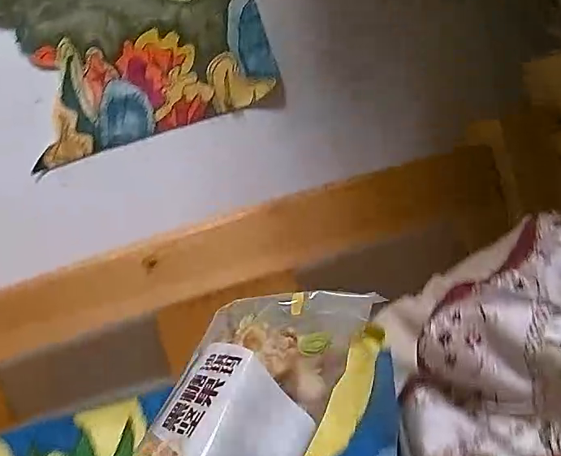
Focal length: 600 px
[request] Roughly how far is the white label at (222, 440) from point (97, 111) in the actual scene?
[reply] 0.452 m.
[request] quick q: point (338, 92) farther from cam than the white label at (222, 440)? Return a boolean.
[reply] True
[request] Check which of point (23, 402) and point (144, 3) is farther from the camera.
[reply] Point (144, 3).
